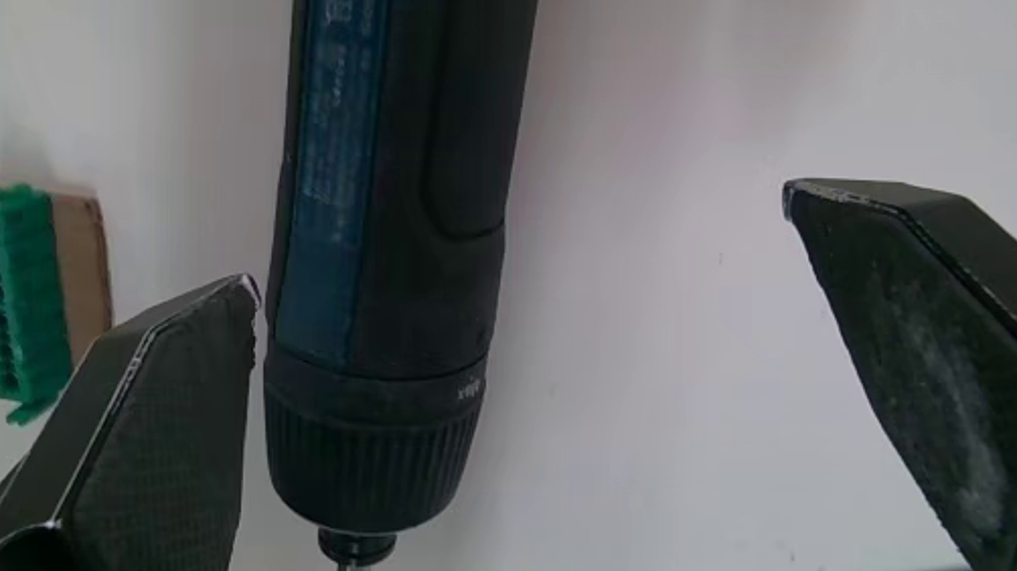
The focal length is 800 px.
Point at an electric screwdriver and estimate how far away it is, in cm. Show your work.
Position in the image: (400, 140)
Endpoints: (284, 142), (512, 159)
Apparent size = sqrt((512 - 284)^2 + (159 - 142)^2) = 229 px
True size ≈ 3.4 cm
Depth = focal length * true size / apparent size = 800 * 3.4 / 229 = 11.9 cm
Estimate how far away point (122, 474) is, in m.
0.067
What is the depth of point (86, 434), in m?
0.066
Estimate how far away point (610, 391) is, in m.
0.149
